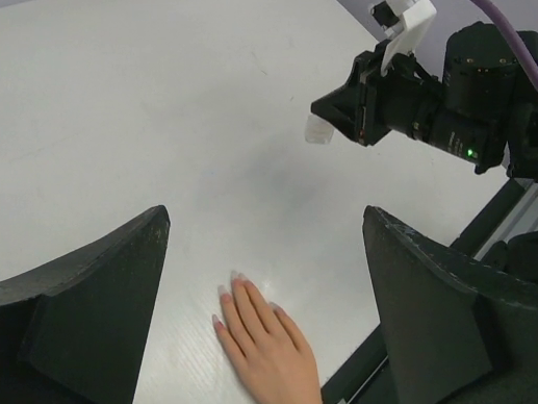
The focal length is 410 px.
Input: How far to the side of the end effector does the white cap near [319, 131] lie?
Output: right by 6.7 cm
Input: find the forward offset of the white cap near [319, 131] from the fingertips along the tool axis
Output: 29.5 cm
